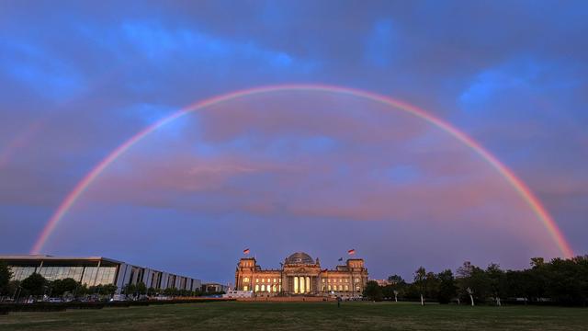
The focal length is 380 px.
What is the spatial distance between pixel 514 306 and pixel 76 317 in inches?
3154

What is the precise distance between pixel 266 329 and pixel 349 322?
10626 mm

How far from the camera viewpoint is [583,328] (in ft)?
92.9

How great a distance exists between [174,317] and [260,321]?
1098 cm

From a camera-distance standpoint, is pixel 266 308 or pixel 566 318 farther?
pixel 266 308

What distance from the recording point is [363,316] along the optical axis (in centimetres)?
4428

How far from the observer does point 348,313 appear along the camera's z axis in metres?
50.5

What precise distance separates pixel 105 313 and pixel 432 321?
132ft

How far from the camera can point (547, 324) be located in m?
33.1

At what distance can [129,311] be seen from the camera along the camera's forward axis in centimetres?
5619

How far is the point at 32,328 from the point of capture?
2725cm

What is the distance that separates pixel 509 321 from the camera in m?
36.1

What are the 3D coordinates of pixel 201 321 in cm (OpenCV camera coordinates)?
(-891, 1502, 3694)

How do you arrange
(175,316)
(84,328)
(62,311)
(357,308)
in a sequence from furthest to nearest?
1. (357,308)
2. (62,311)
3. (175,316)
4. (84,328)

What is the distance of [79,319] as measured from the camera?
3697 centimetres

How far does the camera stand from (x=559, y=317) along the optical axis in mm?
41969

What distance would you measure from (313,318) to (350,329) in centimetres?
1417

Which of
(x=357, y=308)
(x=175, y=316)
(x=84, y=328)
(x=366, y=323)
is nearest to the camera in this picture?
(x=84, y=328)

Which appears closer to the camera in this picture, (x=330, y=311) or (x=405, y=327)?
(x=405, y=327)

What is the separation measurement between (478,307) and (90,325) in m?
67.3

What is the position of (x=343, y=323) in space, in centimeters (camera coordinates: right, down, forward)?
(444, 1422, 3456)

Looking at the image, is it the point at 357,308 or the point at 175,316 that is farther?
the point at 357,308

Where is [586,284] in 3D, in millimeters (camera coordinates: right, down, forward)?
(57411, 23343, 75125)
